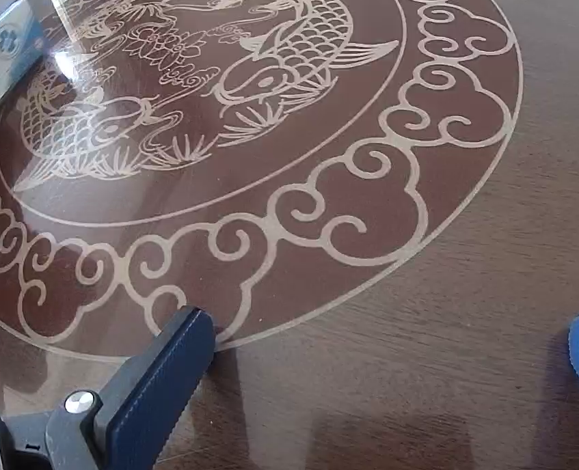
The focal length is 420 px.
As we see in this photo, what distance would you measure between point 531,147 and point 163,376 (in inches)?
5.57

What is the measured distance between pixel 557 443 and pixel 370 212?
0.302 feet

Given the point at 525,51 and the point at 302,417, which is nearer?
the point at 302,417

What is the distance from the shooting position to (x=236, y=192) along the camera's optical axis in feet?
0.491

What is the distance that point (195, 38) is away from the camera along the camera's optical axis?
20.8 centimetres

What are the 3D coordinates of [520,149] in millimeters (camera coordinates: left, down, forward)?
(-83, -30, 135)

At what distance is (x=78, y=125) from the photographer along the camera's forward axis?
0.626 ft

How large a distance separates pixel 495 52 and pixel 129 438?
0.650 feet

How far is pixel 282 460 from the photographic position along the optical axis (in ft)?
0.339

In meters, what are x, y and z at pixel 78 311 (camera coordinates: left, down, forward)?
(0.078, 0.029, 0.138)

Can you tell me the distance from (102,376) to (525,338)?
13.1 cm

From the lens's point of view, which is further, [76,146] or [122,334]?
[76,146]

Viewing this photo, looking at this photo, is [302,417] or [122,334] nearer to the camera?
[302,417]

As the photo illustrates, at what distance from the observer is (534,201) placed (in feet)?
0.405

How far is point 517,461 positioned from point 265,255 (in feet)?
0.317

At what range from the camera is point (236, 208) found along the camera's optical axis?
0.146 m

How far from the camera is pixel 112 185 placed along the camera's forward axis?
164 mm

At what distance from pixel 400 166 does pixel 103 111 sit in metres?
0.149

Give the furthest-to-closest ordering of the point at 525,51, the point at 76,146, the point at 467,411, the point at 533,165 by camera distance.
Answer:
1. the point at 76,146
2. the point at 525,51
3. the point at 533,165
4. the point at 467,411

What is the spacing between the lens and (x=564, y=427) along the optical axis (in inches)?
3.48

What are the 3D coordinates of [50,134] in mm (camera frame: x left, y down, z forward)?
(130, -47, 194)

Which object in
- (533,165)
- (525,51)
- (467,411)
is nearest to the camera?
(467,411)

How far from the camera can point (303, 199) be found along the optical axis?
0.467 feet
